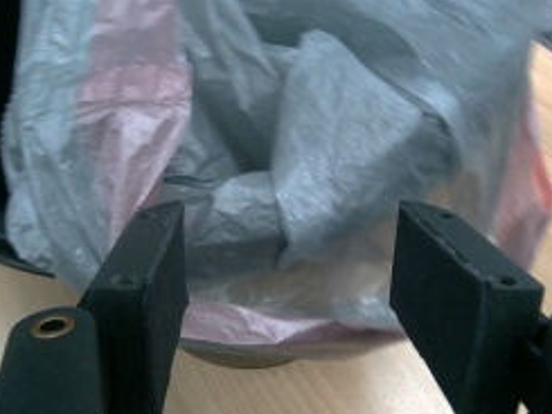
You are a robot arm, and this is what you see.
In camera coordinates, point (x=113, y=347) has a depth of 72 mm.
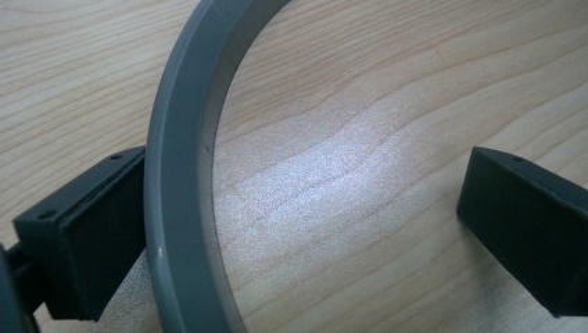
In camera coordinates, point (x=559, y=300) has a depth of 61 mm.
